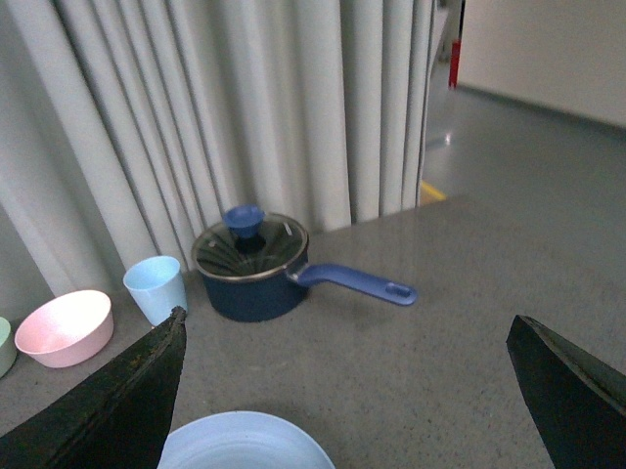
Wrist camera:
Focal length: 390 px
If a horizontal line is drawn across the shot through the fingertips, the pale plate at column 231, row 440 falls below it.
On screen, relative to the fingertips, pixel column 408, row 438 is lower.
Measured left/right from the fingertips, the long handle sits 55mm to the right.
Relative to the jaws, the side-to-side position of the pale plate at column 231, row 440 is 92mm to the left.
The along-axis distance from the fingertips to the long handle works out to 293mm.
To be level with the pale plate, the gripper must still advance 161mm.
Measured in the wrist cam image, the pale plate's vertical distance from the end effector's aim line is 303mm down.
